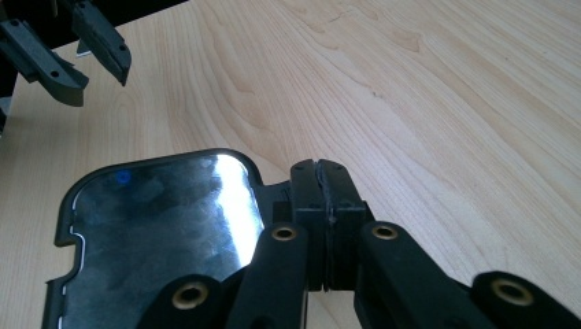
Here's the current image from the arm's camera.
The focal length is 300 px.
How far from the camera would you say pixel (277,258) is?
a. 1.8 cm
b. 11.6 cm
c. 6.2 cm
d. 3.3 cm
c
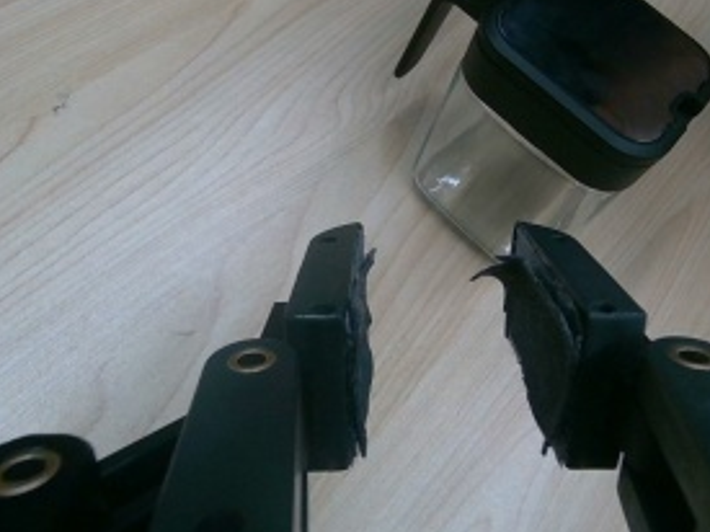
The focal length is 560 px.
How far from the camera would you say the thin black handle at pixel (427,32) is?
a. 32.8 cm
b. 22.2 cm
b
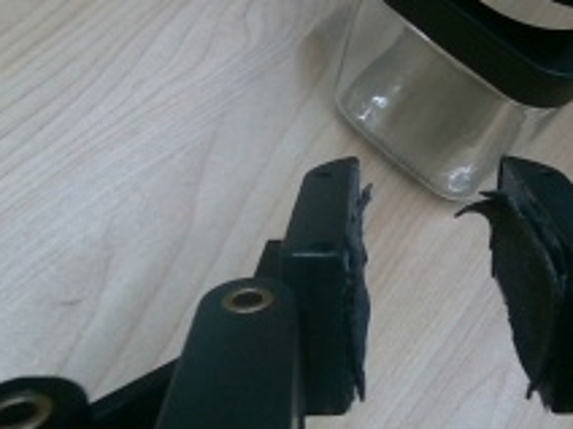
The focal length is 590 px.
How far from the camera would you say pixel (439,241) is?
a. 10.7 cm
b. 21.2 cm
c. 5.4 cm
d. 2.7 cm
b
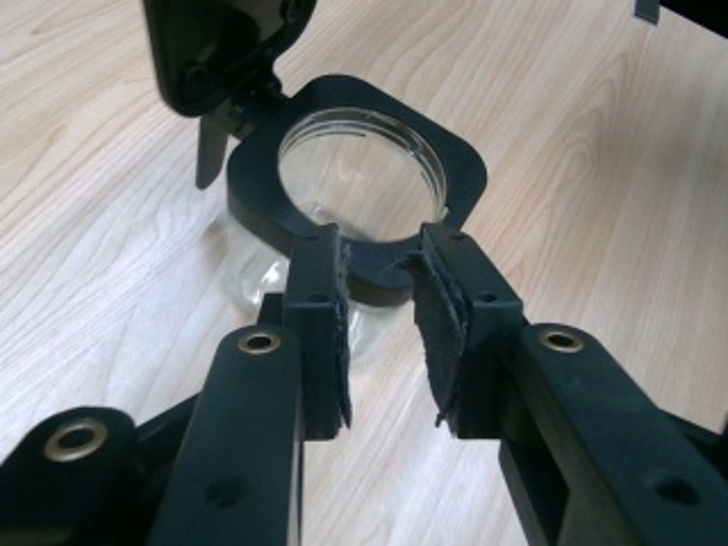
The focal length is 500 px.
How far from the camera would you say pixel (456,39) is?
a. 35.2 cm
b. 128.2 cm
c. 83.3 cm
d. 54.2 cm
a
